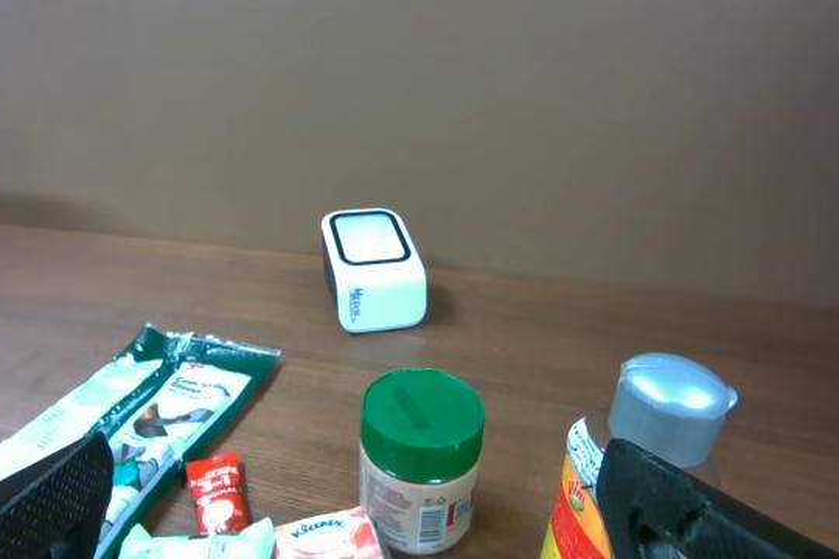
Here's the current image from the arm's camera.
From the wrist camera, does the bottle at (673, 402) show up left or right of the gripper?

Right.

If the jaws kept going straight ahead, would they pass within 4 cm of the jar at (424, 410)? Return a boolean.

False

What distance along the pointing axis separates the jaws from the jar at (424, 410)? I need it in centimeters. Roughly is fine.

14 cm.

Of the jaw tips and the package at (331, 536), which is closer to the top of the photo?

The jaw tips.

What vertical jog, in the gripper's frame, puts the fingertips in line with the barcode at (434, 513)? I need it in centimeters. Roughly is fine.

15 cm down.

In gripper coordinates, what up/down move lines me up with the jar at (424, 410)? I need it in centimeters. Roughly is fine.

10 cm down.

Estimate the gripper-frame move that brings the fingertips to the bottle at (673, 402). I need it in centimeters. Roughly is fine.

11 cm right, 4 cm down and 7 cm forward.

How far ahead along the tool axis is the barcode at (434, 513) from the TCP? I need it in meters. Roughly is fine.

0.12 m.

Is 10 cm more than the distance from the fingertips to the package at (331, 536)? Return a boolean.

False

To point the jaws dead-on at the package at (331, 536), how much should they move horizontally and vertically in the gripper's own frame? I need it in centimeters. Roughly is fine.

1 cm left and 16 cm down.

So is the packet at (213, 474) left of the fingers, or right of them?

Left.

